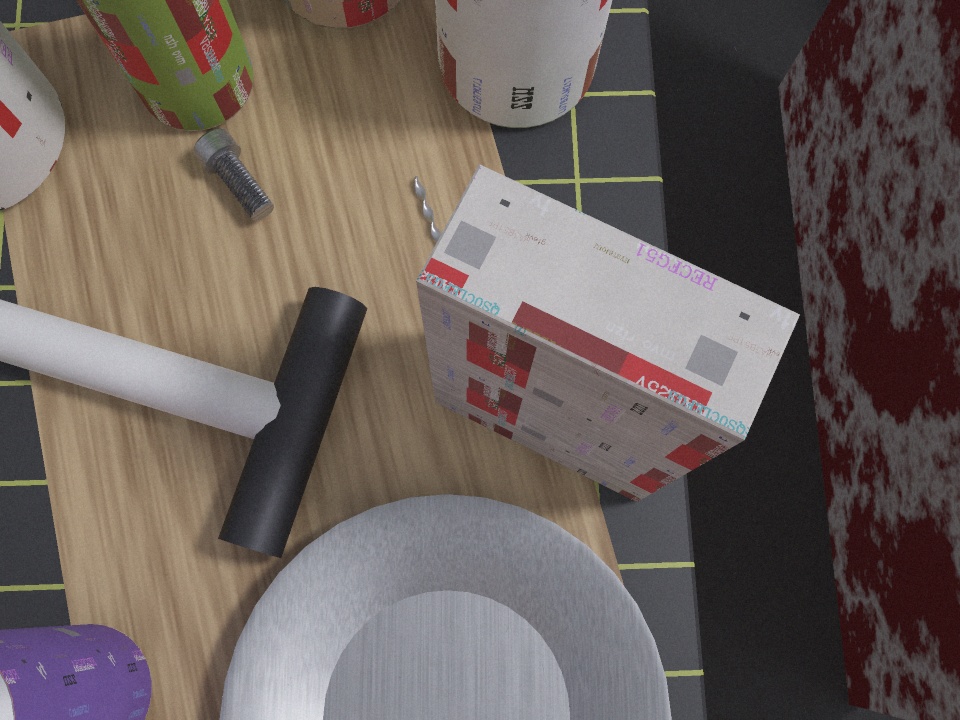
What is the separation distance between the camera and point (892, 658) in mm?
1053

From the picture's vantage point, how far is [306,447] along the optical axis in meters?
0.41

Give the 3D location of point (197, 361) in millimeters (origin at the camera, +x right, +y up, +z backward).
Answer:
(-118, -1, -416)

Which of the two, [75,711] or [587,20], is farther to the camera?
[587,20]

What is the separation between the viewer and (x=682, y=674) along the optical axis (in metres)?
0.41

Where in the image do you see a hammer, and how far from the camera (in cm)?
(215, 397), 40.7 cm

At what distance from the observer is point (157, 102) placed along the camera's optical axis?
0.43 meters

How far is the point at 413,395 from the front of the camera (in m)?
0.43

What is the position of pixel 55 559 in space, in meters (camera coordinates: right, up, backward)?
(-0.177, -0.083, -0.416)

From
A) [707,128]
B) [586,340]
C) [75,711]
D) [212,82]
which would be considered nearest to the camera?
[586,340]

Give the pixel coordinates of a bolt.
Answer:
(232,171)

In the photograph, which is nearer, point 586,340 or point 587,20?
point 586,340

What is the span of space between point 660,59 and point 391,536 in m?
1.12

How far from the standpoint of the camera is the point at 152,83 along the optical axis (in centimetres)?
41.6

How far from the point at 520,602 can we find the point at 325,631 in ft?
0.26

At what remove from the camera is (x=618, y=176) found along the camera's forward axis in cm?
45.9

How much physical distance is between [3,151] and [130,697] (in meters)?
0.23

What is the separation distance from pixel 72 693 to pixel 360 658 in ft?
0.39

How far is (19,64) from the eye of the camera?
41.0cm
